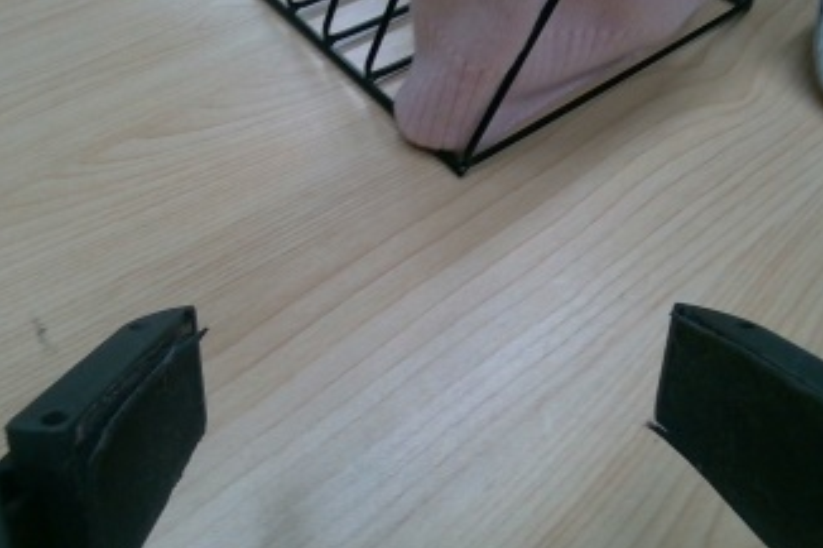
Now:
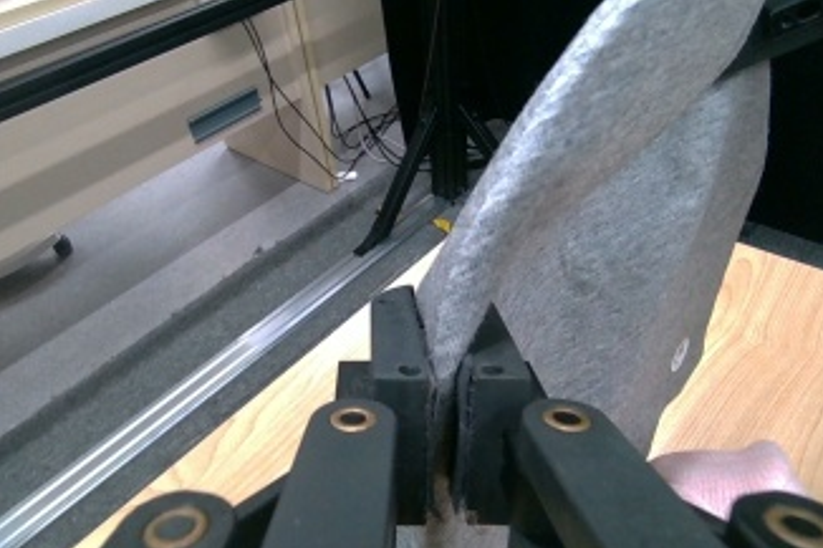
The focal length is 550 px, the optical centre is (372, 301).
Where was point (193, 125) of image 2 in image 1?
out of view
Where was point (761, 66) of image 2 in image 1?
moved
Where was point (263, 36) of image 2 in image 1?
out of view
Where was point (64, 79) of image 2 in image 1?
out of view
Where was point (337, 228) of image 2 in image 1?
out of view
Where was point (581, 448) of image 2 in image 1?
on the gripper
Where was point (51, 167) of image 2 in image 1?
out of view
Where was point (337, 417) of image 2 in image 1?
on the gripper
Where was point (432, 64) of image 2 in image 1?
out of view
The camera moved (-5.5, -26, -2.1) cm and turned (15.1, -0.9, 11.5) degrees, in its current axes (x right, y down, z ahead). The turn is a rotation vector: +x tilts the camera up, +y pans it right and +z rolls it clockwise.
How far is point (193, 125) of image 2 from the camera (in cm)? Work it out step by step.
Match in image 1: out of view, so can't triangulate
Depth by eye ~ 132.5 cm
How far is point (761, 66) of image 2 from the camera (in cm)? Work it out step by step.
Match in image 1: it moved, so can't triangulate
Depth by eye ~ 16.4 cm
